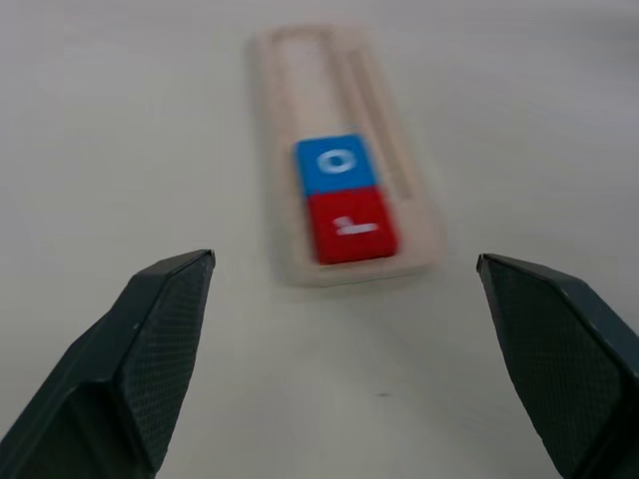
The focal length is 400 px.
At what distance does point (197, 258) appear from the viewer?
9.0cm

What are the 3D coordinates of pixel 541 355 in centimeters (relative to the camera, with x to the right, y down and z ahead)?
(4.3, 2.2, 7.5)

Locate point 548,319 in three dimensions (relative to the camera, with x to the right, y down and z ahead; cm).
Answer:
(4.3, 1.5, 7.3)

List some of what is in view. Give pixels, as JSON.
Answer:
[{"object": "tray", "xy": [343, 80]}]

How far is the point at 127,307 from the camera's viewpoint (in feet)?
0.21

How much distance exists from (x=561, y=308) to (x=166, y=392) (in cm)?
7.2

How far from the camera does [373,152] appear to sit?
0.20 meters

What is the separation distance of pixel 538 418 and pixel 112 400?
7.6 centimetres

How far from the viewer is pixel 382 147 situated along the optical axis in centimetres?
20.0

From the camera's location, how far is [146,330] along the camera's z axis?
0.211 ft

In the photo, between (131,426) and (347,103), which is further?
(347,103)

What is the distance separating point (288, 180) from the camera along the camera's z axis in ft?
0.61

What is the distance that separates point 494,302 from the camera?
96 mm

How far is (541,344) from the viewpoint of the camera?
0.246 feet

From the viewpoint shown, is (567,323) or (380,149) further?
(380,149)

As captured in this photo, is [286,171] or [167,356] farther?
[286,171]

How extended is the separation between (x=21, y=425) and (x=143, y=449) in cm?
1.8

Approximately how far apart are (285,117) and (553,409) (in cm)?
18.1
